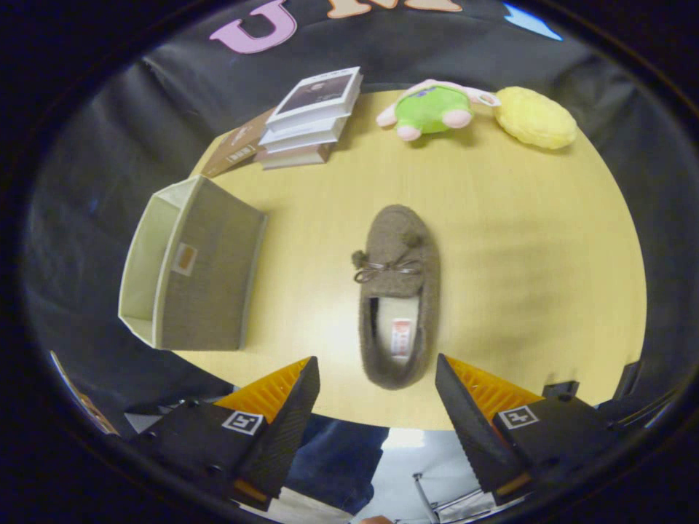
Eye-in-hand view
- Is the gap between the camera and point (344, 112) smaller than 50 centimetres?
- yes
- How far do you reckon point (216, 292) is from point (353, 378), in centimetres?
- My estimate is 24.7 centimetres.
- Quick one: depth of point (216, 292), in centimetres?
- Maybe 32.6 centimetres.
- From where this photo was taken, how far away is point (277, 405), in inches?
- Roughly 3.4 inches from the viewpoint.
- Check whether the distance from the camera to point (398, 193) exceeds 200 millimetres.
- yes
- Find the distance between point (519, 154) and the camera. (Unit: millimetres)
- It's 316 millimetres away.
